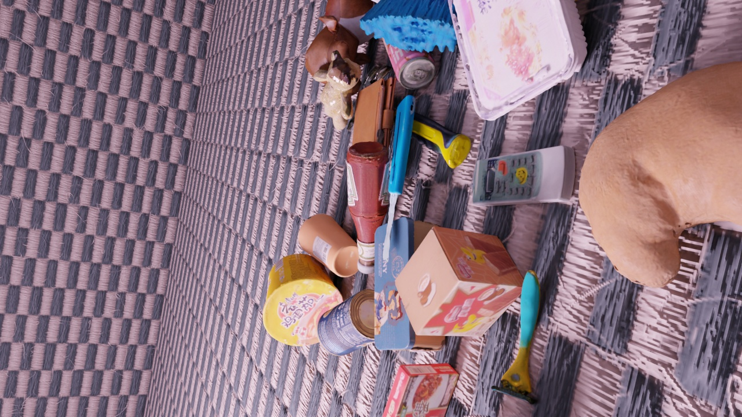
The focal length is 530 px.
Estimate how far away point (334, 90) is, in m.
0.840
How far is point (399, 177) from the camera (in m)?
0.706
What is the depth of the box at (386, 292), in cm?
70.2
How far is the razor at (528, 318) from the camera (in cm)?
53.6
